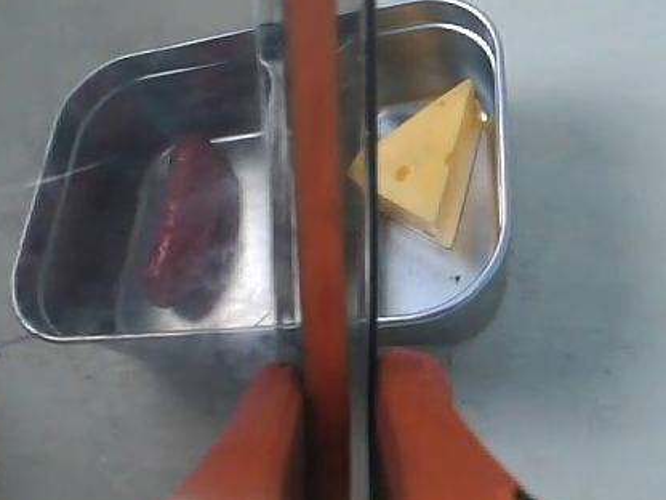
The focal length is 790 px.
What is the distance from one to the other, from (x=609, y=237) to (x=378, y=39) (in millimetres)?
133

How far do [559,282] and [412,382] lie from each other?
23.8 centimetres

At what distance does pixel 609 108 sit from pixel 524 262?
0.083 metres

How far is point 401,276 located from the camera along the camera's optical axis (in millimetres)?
355

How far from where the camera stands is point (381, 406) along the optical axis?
104mm

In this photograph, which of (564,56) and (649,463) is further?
(564,56)

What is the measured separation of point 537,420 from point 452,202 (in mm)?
95

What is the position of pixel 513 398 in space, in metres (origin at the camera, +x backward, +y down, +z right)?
(-0.316, 0.058, 0.071)

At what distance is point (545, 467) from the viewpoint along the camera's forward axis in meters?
0.302

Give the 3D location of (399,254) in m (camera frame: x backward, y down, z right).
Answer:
(-0.359, 0.002, 0.030)

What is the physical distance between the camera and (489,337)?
1.083ft

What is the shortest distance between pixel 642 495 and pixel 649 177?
13.0 centimetres

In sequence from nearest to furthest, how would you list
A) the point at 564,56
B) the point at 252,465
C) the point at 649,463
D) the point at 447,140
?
the point at 252,465
the point at 649,463
the point at 447,140
the point at 564,56

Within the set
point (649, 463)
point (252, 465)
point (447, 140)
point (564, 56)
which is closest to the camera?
point (252, 465)

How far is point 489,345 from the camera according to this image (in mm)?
328

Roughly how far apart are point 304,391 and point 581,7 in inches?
13.29

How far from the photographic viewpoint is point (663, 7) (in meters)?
0.367

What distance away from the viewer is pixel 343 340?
9.7cm

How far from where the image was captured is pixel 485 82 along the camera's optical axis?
34.7 centimetres

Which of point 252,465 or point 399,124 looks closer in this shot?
point 252,465

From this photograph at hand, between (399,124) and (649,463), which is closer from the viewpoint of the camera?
(649,463)

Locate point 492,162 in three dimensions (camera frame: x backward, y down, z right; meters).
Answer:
(-0.355, -0.039, 0.072)

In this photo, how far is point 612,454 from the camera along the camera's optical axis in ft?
0.970
